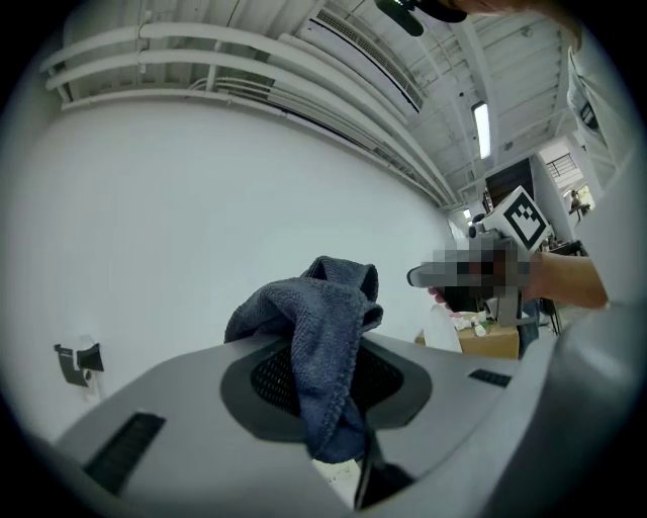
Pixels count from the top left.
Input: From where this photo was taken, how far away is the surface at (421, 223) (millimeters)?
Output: 1903 mm
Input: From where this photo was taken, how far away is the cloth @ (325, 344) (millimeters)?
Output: 68 mm
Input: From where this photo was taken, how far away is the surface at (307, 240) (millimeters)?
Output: 784 mm
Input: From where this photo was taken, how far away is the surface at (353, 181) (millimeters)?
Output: 1212 mm
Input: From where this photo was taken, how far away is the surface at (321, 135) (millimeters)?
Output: 1186 mm
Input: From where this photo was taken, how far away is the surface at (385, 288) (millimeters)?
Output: 1034 mm
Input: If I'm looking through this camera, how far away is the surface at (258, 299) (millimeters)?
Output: 91 mm
